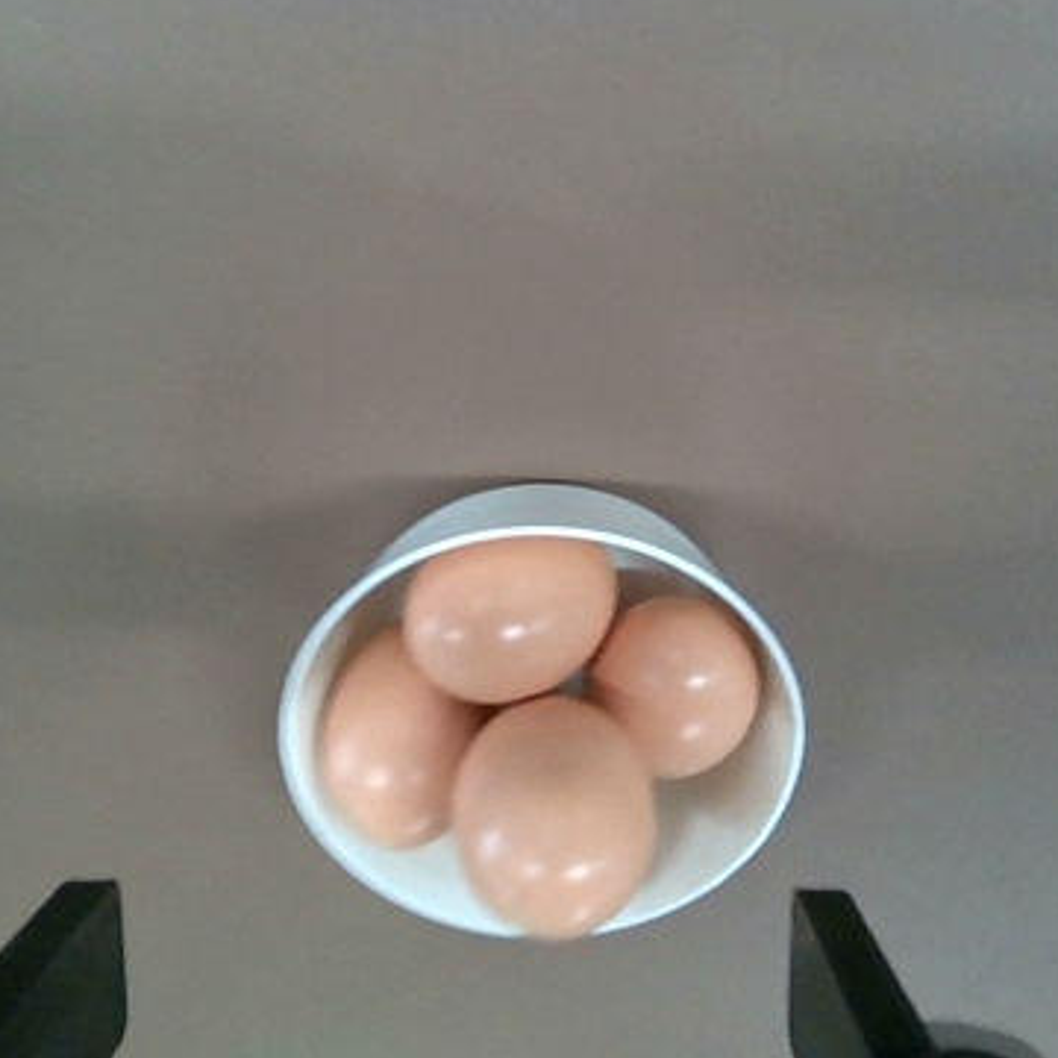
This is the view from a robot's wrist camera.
### How much is the width of the brown egg seen at column 556, row 824? Round it. Tell me briefly.
Close to 5 centimeters.

### Find the depth of the white bowl. Round it. Tell me briefly.
Estimated at 28 centimeters.

